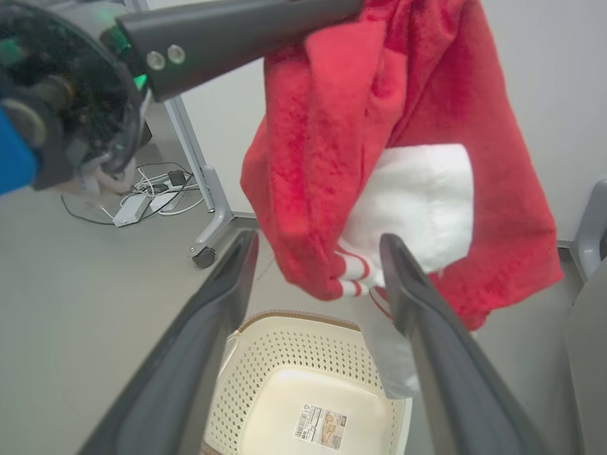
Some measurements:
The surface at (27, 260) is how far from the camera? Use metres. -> 1.152 metres.
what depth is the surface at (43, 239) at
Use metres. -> 1.257 metres.
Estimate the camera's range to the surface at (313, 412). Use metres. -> 0.540 metres.
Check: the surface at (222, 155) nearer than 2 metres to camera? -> Yes.
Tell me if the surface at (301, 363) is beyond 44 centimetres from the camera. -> Yes.
